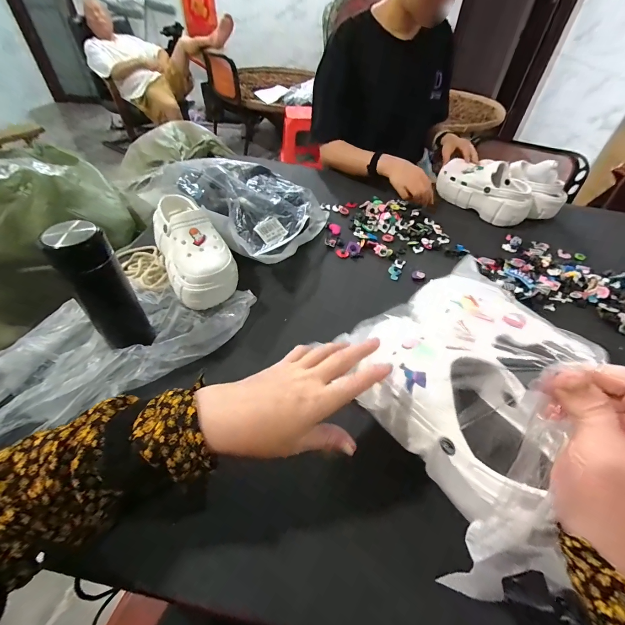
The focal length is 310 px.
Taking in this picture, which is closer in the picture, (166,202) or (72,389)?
(72,389)

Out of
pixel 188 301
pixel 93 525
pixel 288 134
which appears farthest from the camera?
pixel 288 134

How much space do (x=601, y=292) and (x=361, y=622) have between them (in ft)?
2.29

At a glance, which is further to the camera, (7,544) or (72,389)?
(72,389)

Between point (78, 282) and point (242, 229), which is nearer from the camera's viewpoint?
point (78, 282)

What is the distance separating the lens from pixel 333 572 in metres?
0.33

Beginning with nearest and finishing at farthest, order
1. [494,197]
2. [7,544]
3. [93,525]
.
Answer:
[7,544] → [93,525] → [494,197]

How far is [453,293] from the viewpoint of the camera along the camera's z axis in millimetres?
393

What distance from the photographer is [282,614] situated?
0.31 m

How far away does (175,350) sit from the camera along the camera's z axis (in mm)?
457

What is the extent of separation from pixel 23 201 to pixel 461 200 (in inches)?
47.52

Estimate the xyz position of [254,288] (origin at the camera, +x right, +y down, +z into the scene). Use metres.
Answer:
(-0.106, -0.045, 0.572)

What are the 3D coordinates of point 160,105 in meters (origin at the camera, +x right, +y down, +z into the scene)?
(-1.099, -1.500, 2.252)

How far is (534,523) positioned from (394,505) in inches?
6.40

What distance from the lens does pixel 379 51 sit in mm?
860

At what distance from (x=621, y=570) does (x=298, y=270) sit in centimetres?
54.4

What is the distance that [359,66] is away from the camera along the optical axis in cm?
89.3

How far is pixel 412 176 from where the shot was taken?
0.76 metres

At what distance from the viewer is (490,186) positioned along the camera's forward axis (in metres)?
0.76

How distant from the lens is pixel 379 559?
13.29 inches

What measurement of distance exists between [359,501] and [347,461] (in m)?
0.04

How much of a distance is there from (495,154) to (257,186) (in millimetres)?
1492

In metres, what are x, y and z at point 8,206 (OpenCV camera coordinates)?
(-0.809, -0.282, 0.828)
